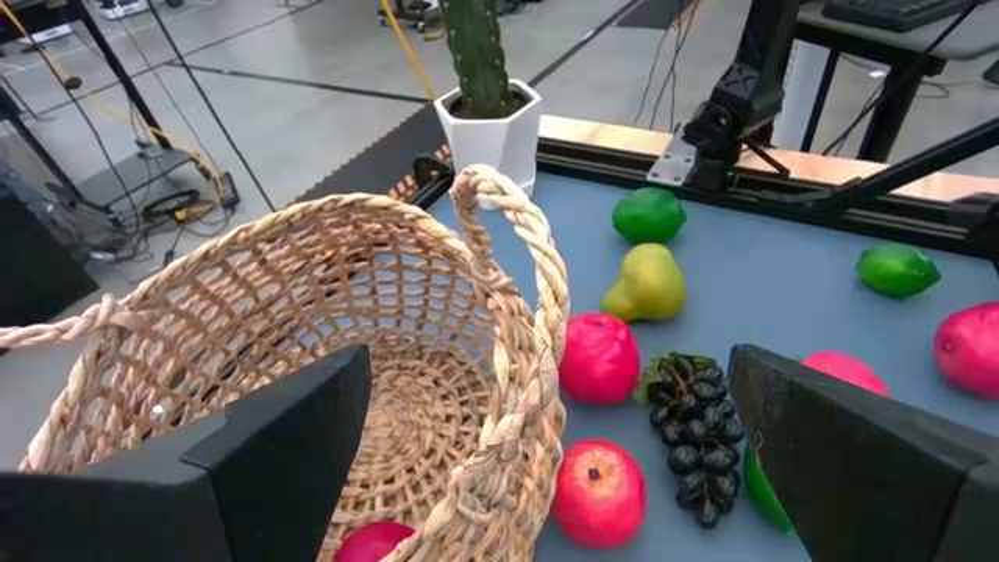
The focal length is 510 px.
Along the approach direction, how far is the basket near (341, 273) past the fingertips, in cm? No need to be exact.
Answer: 35
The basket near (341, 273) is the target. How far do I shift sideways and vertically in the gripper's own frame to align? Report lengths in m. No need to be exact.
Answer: 0.16 to the left, then 0.09 down
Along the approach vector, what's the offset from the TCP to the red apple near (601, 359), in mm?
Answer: 298
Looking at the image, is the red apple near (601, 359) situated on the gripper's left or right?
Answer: right
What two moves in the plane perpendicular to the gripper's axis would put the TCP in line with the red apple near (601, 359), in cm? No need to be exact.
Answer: 7 to the right, then 16 down
